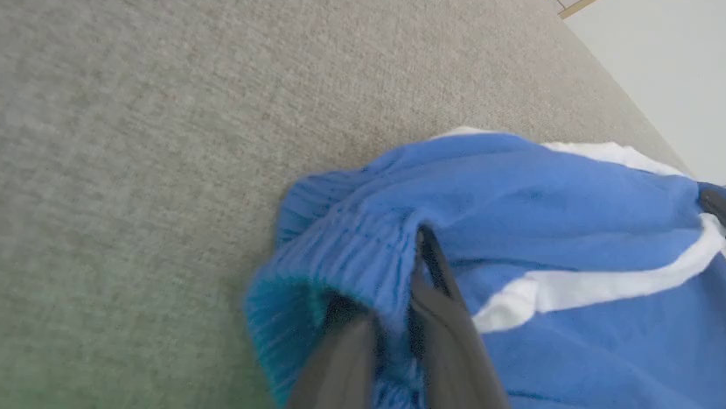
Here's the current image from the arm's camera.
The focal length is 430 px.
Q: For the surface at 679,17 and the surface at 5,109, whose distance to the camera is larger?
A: The surface at 679,17
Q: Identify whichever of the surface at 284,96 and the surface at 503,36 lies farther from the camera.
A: The surface at 503,36
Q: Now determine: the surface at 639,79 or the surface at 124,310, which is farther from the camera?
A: The surface at 639,79
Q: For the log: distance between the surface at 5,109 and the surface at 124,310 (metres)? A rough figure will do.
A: 0.04 m
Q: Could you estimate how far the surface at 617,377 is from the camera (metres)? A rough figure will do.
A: 0.14 m
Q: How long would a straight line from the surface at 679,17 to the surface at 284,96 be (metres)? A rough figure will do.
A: 1.14 m
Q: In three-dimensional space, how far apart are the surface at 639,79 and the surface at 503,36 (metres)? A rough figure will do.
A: 1.13 m
